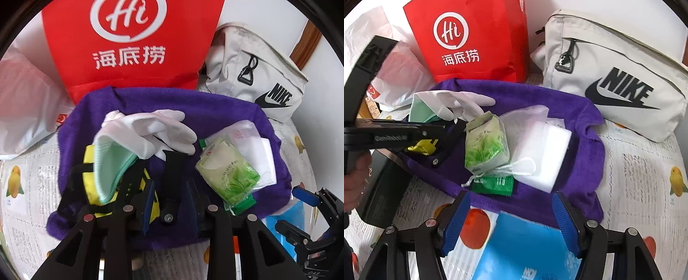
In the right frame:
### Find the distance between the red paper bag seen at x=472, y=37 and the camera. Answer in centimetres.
roughly 21.8 centimetres

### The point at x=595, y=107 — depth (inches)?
roughly 8.4 inches

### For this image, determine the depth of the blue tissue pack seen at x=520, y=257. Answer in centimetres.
roughly 8.9 centimetres

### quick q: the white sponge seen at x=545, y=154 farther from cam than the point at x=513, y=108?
no

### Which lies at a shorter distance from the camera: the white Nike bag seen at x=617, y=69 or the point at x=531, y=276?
the point at x=531, y=276

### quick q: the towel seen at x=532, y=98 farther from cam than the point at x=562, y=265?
yes

